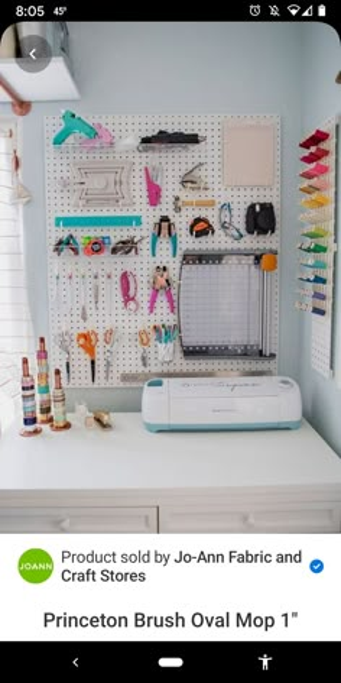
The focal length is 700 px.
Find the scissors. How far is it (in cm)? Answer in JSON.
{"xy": [88, 348], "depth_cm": 277.4}
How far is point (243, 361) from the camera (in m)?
2.80
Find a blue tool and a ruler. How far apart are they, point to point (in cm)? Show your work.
Blue tool: pixel (97, 220), depth ≈ 268.7 cm
Ruler: pixel (188, 375), depth ≈ 280.8 cm
Offset in the image plane ≈ 69.4 cm
Depth offset = 280.8 − 268.7 = 12.1 cm
Straight-line distance = √(offset in the image plane² + depth offset²) = √(69.4² + 12.1²) = 70.4 cm
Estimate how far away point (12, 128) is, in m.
2.68
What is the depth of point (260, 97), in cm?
266.5
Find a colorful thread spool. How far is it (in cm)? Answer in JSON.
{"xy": [44, 384], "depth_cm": 261.4}
